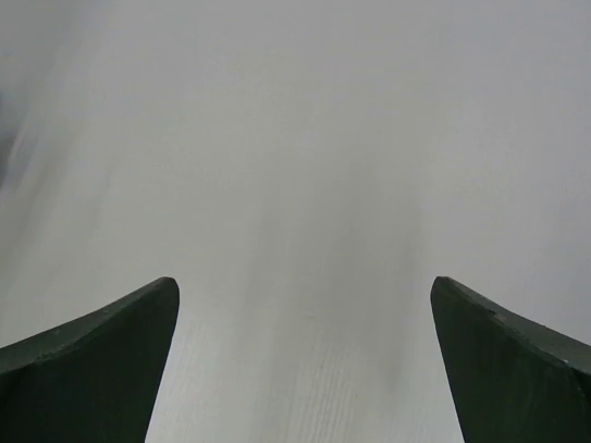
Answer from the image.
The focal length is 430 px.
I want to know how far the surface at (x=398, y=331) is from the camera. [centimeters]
Roughly 36.7 cm.

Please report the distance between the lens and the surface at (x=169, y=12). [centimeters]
Roughly 59.2 cm.

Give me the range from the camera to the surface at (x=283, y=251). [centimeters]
Roughly 42.3 cm.

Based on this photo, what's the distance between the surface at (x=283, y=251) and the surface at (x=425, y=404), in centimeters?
Roughly 18.7 cm.

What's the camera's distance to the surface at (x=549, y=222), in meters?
Roughly 0.363 m.

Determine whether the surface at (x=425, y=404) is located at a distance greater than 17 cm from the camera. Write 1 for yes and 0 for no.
1

